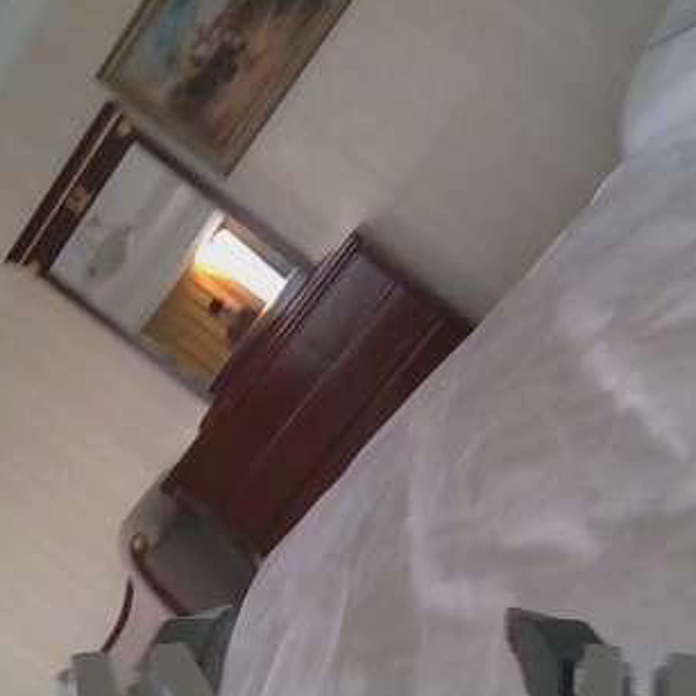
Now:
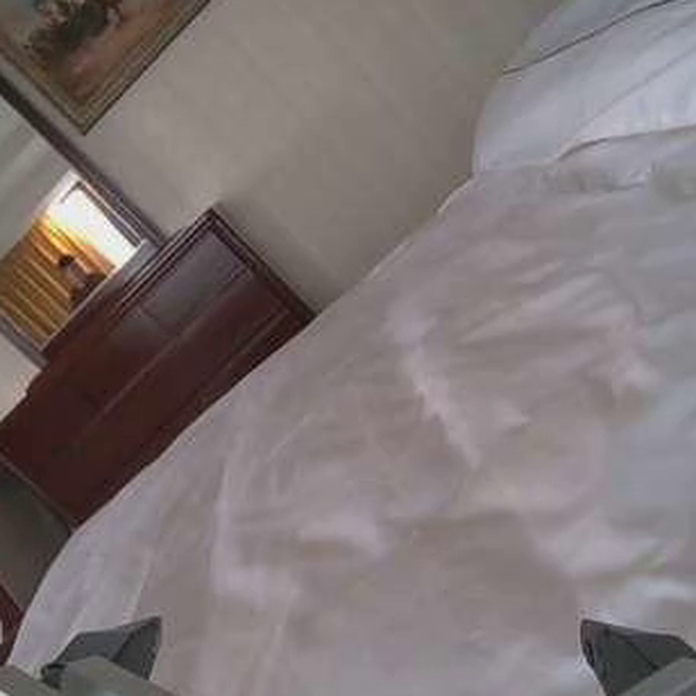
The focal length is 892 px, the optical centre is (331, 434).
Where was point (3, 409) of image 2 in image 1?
[180, 448]
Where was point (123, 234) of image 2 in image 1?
[272, 267]
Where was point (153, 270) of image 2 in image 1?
[305, 299]
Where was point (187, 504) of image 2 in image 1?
[376, 523]
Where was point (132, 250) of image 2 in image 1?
[282, 282]
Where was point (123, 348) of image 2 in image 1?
[286, 377]
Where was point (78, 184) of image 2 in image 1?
[222, 225]
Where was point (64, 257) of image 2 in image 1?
[215, 298]
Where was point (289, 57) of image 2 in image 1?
[414, 71]
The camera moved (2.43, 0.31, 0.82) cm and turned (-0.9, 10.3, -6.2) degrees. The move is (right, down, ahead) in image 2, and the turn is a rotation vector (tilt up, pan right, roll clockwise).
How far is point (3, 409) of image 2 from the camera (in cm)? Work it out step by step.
In image 1: (180, 448)
Lens distortion: small
Corrected for the turn = (180, 448) rotated by (0.9, -10.3, 6.2) degrees = (8, 408)
Disparity in x = 8 − 3 = 5 px, too small to triangulate
Estimated depth ≈ 349.6 cm
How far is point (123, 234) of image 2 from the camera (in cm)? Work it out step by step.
In image 1: (272, 267)
Lens distortion: small
Corrected for the turn = (272, 267) rotated by (0.9, -10.3, 6.2) degrees = (127, 233)
Disparity in x = 127 − 123 = 4 px, too small to triangulate
Estimated depth ≈ 332.0 cm
